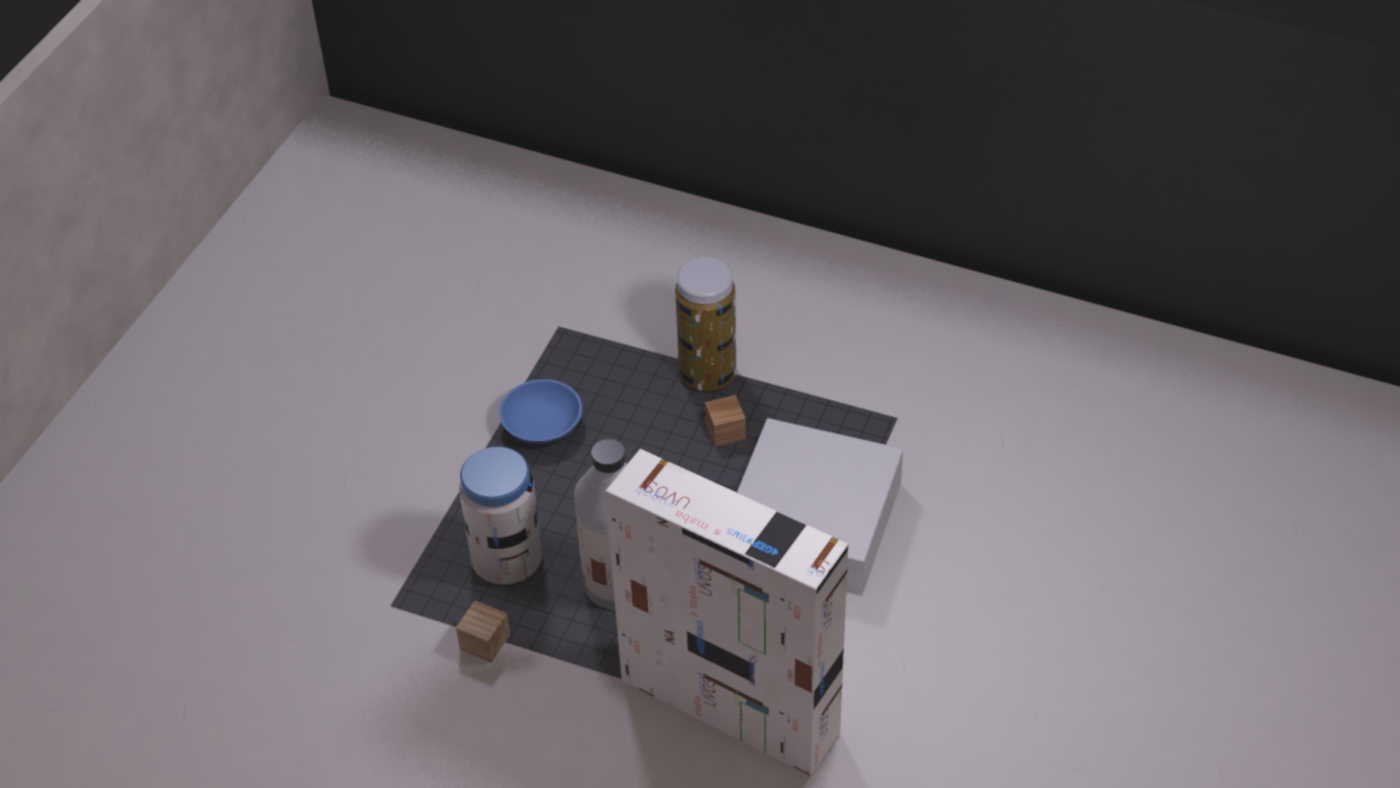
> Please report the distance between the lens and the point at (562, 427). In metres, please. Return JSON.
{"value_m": 2.25}
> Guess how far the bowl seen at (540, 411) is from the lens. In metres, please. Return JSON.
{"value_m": 2.26}
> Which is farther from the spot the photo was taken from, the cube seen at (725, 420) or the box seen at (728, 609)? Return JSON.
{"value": "cube"}
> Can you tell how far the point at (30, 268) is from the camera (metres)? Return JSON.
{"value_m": 2.16}
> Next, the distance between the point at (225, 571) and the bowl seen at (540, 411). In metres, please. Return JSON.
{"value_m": 0.36}
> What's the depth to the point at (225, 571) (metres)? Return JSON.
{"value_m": 2.14}
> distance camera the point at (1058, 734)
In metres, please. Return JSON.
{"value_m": 1.99}
